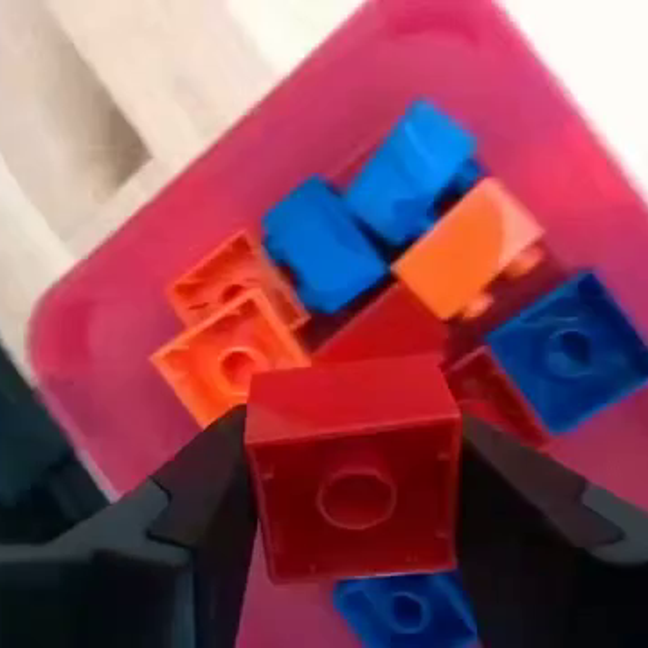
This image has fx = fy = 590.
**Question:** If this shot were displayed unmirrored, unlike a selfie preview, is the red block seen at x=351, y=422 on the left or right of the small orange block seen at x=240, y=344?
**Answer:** right

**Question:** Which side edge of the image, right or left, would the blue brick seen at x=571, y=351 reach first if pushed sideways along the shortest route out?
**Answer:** right

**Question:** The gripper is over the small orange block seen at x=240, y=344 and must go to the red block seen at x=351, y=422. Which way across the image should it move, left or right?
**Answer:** right

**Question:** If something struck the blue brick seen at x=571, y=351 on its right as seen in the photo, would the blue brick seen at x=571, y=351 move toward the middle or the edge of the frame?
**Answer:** the middle

